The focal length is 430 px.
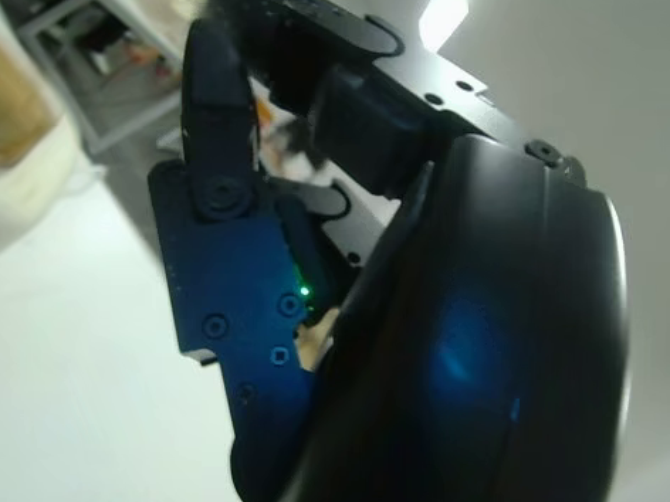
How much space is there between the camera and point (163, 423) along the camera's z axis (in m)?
0.45

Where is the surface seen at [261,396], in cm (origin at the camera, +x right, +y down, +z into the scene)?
(-1.2, 2.4, 7.3)

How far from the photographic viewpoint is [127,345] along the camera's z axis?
470 mm

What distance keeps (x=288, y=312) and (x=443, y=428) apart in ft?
0.11

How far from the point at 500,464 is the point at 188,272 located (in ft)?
0.18

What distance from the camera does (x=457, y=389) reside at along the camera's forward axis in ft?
0.18

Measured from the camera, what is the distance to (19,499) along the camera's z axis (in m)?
0.26

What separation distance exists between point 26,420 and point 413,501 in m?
0.34

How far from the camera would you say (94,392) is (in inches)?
14.87

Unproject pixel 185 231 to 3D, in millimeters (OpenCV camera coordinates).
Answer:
(-27, -3, 76)

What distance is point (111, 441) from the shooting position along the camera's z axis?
360mm

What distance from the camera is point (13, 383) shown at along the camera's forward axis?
0.30 m

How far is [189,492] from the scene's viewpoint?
1.371 ft

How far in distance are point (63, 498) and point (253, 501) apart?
302 mm

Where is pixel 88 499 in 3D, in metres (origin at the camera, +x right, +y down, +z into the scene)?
(-0.175, 0.177, 0.305)

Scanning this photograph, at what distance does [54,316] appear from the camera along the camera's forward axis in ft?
1.27

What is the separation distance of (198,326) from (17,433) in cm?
30.4
